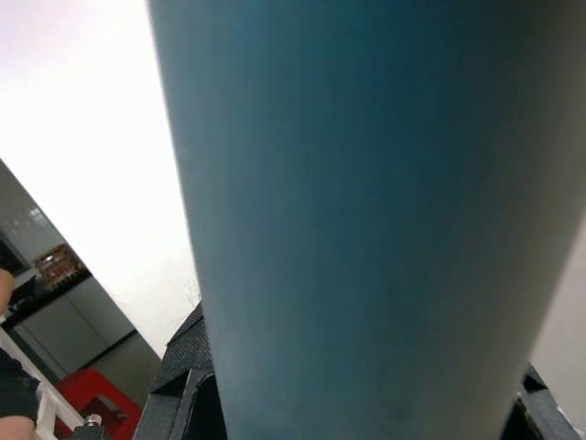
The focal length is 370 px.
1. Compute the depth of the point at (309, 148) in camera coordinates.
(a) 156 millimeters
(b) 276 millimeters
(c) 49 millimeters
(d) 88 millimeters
c
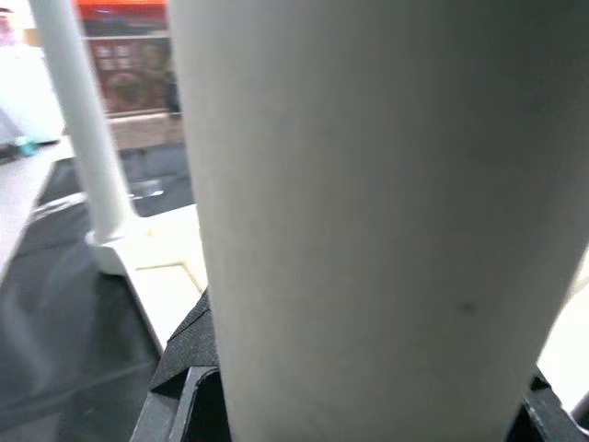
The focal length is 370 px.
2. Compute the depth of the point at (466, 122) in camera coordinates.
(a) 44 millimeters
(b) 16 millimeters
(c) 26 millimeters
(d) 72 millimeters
a
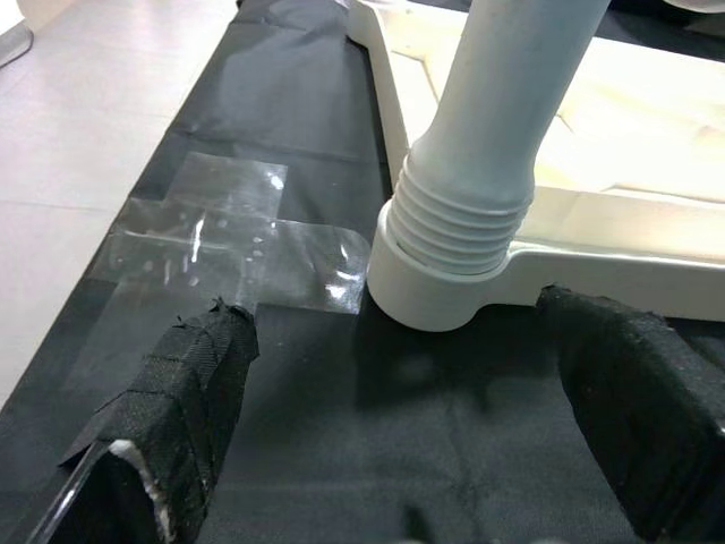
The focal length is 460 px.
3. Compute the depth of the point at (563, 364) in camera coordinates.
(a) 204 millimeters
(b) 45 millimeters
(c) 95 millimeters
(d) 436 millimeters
c
